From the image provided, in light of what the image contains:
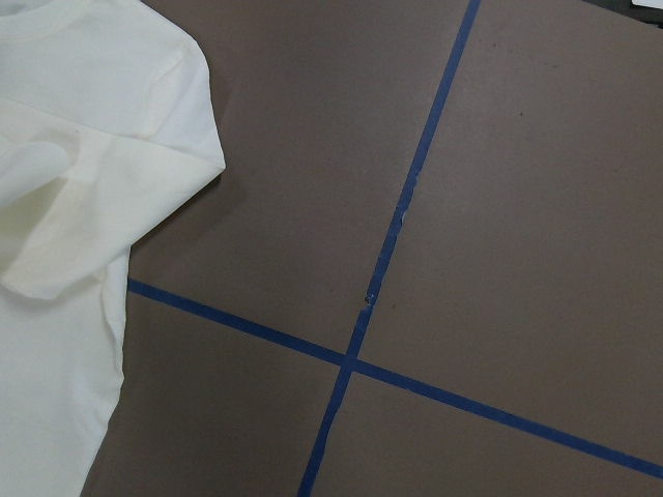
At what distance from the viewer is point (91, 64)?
0.429m

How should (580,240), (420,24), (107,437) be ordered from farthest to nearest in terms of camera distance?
(420,24) → (580,240) → (107,437)

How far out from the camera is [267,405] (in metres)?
0.387

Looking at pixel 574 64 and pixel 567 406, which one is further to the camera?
pixel 574 64

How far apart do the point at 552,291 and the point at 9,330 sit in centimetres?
45.3

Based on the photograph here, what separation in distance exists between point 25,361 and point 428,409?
327 millimetres

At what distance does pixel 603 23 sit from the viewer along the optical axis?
0.461 metres

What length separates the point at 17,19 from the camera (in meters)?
0.432

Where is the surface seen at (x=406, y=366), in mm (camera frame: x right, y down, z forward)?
(61, 99, 398)

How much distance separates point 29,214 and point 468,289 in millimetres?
378

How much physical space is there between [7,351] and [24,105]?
21.2cm

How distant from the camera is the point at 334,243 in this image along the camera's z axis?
413mm

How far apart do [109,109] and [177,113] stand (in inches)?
2.35

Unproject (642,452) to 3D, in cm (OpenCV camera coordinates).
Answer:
(25.8, 17.2, 39.6)

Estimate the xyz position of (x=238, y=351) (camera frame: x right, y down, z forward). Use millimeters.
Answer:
(-77, 86, 393)

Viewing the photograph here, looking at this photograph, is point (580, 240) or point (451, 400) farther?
point (580, 240)

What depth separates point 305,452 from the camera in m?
0.382

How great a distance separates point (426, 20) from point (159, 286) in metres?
0.345

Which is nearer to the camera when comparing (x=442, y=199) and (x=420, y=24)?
(x=442, y=199)

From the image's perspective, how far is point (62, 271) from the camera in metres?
0.386

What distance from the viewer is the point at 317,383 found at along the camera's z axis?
1.286 feet

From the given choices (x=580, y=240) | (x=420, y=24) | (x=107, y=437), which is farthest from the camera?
(x=420, y=24)

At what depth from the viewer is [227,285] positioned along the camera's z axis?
403 mm
